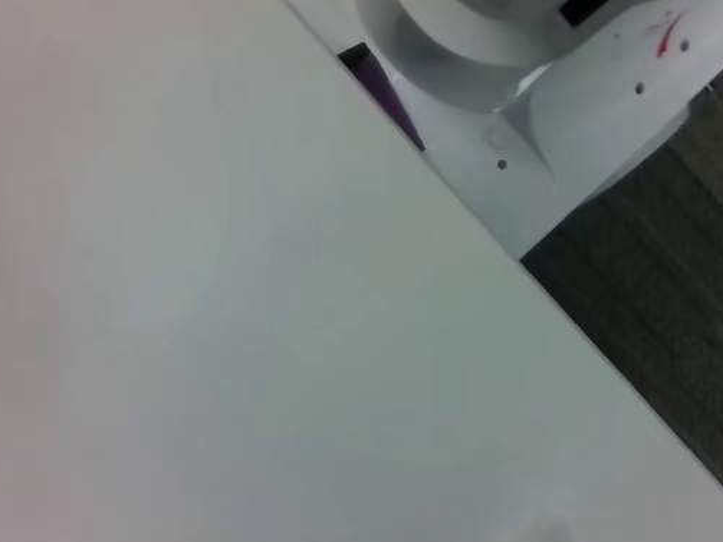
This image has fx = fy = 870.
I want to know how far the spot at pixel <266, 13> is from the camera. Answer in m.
It's 0.192 meters away.
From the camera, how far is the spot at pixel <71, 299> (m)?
Somewhere near 0.179 meters.
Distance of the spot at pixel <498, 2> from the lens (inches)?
I'd estimate 24.6 inches.
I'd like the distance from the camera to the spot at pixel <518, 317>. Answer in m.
Its depth is about 0.197 meters.
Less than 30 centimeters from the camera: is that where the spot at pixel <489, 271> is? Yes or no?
yes
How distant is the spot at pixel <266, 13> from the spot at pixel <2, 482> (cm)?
I'd say 11.2 centimeters.
